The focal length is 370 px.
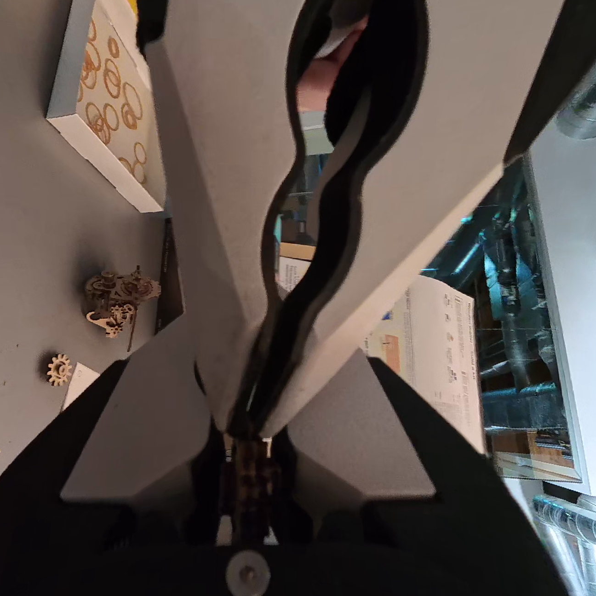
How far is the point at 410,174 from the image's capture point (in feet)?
0.208

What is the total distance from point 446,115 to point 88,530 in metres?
0.087

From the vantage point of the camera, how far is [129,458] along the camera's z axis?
6.5 centimetres

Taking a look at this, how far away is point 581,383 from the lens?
2620mm

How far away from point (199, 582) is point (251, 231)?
0.050m

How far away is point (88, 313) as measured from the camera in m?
0.356

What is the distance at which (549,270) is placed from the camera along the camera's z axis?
9.523 ft

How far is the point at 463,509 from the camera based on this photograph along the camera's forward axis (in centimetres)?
6.4

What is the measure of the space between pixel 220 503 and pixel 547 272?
335.4 cm

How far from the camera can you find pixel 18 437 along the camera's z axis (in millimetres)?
274

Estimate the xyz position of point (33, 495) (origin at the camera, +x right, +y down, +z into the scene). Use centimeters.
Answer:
(-4.6, 3.4, 5.7)

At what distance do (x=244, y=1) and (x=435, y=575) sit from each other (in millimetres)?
84

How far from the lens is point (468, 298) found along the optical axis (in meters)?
0.751

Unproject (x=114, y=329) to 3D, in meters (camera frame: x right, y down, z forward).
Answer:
(-0.201, 0.035, 0.378)

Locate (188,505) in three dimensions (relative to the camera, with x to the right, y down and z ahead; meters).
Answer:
(-0.022, 0.040, 0.068)

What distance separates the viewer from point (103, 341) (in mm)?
390

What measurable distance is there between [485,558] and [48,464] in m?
0.075
